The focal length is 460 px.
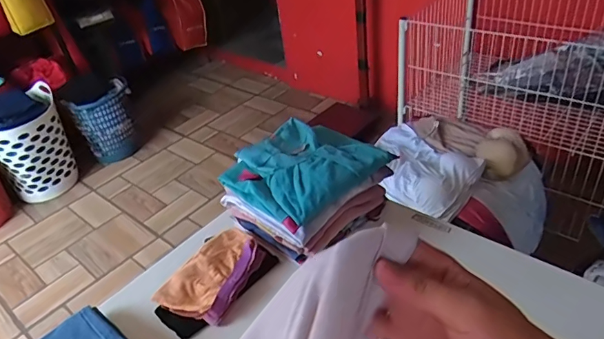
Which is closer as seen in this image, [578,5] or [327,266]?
[327,266]

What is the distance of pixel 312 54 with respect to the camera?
2.842 m

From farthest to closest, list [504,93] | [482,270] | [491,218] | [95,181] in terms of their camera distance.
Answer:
1. [95,181]
2. [504,93]
3. [491,218]
4. [482,270]

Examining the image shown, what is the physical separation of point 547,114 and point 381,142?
603 mm

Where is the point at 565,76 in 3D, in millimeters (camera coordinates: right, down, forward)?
(965, -339, 1681)

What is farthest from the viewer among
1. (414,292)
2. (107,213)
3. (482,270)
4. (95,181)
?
(95,181)

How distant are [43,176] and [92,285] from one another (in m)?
0.776

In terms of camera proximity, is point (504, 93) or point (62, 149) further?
point (62, 149)

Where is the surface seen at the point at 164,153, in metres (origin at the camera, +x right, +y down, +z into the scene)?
(-0.806, -0.095, 2.693)

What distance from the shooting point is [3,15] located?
91.82 inches

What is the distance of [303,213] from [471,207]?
0.704 meters

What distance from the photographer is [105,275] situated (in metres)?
1.923

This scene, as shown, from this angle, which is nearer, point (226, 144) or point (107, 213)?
point (107, 213)

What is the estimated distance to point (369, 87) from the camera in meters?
2.608

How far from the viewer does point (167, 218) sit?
219.7 cm

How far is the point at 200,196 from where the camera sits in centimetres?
226.5

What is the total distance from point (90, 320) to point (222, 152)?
2009 mm

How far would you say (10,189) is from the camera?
7.692 feet

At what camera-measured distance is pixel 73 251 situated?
81.29 inches

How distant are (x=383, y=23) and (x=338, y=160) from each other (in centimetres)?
159.6

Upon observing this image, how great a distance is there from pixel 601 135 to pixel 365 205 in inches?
44.36

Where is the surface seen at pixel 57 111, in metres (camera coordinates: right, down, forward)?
(-1.240, -0.292, 2.332)

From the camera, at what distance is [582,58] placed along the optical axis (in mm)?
1552
